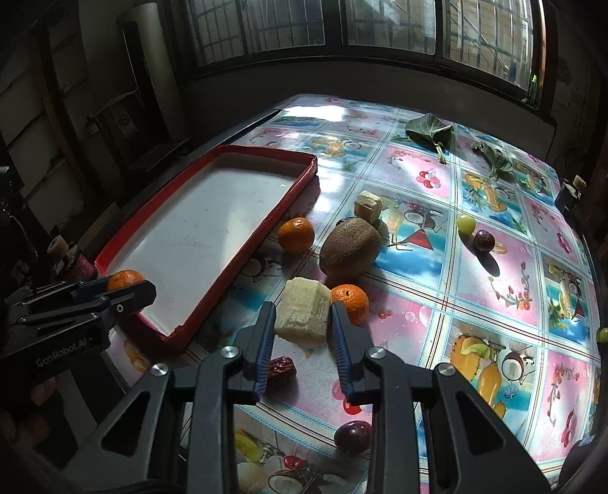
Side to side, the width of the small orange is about 3.6cm.
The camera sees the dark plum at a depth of 10.9cm.
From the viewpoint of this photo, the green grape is 21.9cm away.
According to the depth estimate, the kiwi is 19.0cm from the camera.
